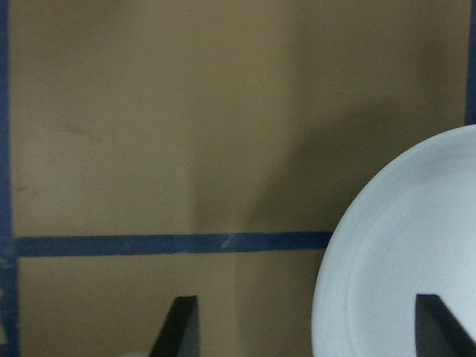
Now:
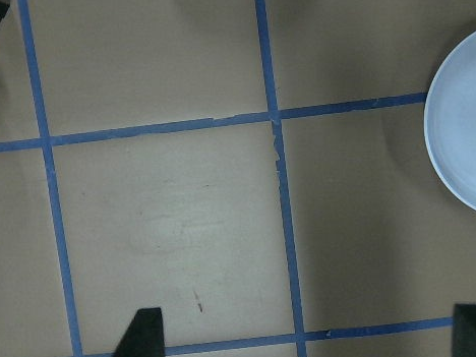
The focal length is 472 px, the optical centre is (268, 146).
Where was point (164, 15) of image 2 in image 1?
out of view
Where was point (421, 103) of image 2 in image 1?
[315, 252]
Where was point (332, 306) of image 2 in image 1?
out of view
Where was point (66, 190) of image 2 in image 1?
out of view
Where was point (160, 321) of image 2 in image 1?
on the gripper
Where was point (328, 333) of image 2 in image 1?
out of view
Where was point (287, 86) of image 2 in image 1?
[39, 190]
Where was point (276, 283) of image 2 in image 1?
out of view
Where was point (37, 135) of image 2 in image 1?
out of view
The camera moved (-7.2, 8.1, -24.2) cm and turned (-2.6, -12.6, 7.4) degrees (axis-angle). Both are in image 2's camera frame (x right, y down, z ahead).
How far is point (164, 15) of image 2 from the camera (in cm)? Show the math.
Match in image 1: out of view, so can't triangulate
Depth by eye ~ 47.5 cm
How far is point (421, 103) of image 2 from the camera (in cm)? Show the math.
Match in image 1: (315, 252)
Lens distortion: small
Corrected for the turn = (315, 252) rotated by (2.6, 12.6, -7.4) degrees = (436, 220)
Disparity in y = 220 - 103 = 117 px
Pixels from centre = 220 - 146 = 74 px
Depth = (focal length * move down - pixels from centre * move ahead) / disparity = (472 * 8.1 - 74 * (-24.2)) / 117 = (3823.2 - (-1790.8)) / 117 = 5614 / 117 = 48.0 cm
